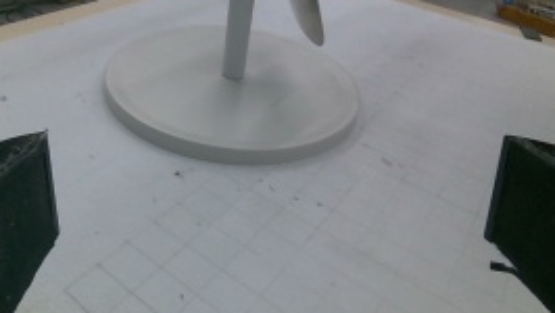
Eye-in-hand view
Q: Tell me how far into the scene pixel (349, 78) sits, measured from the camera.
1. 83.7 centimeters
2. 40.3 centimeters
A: 2.
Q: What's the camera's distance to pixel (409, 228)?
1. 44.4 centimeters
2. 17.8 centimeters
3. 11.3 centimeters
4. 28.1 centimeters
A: 4.
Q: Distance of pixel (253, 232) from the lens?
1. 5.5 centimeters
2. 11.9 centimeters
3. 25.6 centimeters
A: 3.
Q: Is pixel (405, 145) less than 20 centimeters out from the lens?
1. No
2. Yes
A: 1.
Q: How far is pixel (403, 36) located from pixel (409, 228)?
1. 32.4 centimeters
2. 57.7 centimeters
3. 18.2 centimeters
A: 1.
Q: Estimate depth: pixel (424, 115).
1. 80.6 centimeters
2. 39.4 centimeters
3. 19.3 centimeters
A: 2.
